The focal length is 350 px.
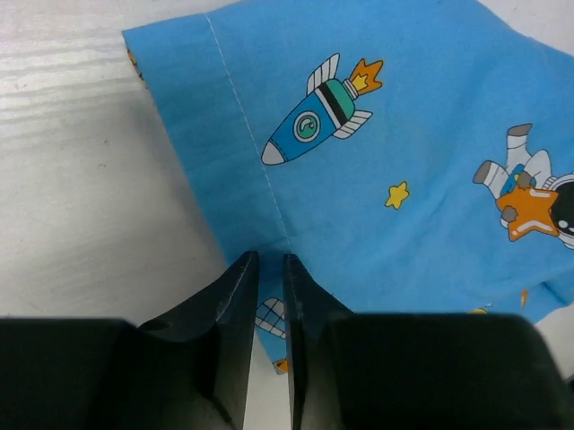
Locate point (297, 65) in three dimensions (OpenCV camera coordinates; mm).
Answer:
(5, -56, 127)

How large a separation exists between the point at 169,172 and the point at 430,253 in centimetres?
12.5

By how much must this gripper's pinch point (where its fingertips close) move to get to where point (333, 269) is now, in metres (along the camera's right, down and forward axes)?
(0.028, 0.005, 0.006)

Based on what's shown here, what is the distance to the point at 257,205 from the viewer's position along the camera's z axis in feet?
0.456

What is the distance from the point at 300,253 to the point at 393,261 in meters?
0.047

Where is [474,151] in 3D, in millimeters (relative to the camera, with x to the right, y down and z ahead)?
(88, -32, 160)

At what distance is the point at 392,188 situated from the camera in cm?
15.3

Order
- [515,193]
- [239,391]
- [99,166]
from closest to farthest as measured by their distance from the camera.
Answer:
[239,391] < [99,166] < [515,193]

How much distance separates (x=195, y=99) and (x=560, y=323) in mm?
343

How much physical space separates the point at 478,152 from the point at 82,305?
0.594 ft

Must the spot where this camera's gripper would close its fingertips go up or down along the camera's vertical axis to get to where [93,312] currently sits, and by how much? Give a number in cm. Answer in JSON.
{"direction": "down", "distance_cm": 1.9}

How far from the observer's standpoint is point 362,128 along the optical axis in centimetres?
14.2

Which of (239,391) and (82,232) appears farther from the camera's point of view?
(82,232)

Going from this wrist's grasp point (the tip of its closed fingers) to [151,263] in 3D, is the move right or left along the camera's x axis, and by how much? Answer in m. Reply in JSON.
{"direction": "left", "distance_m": 0.047}

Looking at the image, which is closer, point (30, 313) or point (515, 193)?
point (30, 313)

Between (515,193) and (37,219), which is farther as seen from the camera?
(515,193)

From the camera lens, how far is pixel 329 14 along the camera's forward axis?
12.7 cm

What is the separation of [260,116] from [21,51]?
0.077m

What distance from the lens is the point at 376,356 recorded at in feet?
0.104

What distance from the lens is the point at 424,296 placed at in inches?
6.89

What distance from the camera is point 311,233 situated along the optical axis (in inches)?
5.83

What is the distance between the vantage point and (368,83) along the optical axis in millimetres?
137

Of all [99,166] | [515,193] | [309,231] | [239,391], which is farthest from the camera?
[515,193]

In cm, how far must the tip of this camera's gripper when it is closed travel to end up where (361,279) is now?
4.5

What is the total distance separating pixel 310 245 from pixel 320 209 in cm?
1.6

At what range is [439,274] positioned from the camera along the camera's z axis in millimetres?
174

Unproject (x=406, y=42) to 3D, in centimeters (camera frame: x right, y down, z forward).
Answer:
(4.9, -7.1, 13.8)
